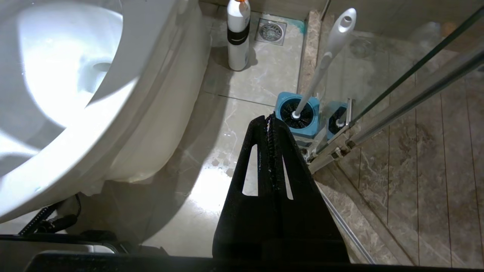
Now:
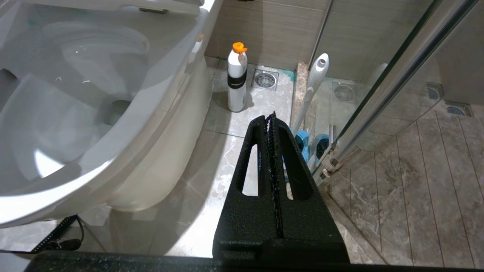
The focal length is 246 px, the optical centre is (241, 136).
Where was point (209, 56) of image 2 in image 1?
[205, 3]
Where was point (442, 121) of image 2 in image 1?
[470, 82]
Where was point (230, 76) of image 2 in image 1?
[230, 30]
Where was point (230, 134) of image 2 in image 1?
[231, 97]
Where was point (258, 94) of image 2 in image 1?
[263, 50]
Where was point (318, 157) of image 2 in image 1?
[331, 131]
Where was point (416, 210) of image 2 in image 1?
[428, 181]
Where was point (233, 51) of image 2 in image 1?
[233, 0]
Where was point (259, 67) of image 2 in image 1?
[264, 16]
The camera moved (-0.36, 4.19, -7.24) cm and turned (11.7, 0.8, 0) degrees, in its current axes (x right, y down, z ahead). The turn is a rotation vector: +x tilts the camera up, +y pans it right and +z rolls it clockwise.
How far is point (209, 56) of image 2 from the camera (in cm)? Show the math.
Match in image 1: (205, 3)
Lens distortion: small
With the camera's turn undone = (205, 3) rotated by (-11.7, -0.8, 0) degrees = (205, 62)
Shift in y = 62 - 56 = 6 px, too small to triangulate
Depth by eye ≈ 104.6 cm
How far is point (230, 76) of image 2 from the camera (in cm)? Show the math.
Match in image 1: (230, 30)
Lens distortion: small
With the camera's turn undone = (230, 30) rotated by (-11.7, -0.8, 0) degrees = (227, 85)
Shift in y = 85 - 76 = 9 px, too small to triangulate
Depth by eye ≈ 75.5 cm
